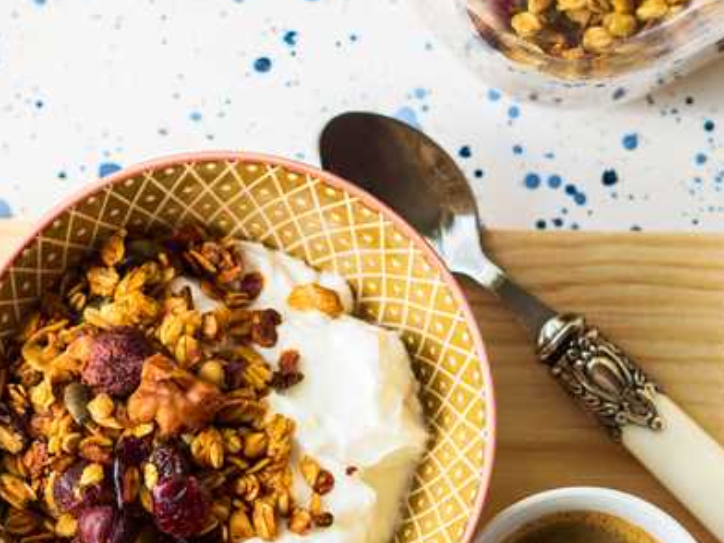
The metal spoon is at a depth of 14 inches.
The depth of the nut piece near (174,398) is 13 inches.
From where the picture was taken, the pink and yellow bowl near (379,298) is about 14 inches away.
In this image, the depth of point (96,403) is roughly 13 inches.
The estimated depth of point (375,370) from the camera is 13 inches.
